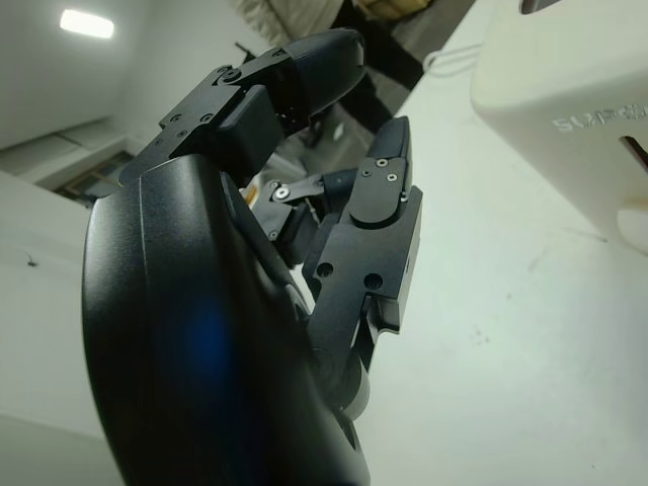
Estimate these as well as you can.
Along the camera's viewing axis, pixel [493, 323] is 19.3 centimeters out.
Depth comparison of pixel [572, 149] and pixel [589, 309]: the farther is pixel [589, 309].
Pixel [98, 75] appears at a camera distance of 246.3 centimeters.
Along the camera's viewing axis, pixel [412, 417] is 20.8 centimeters out.
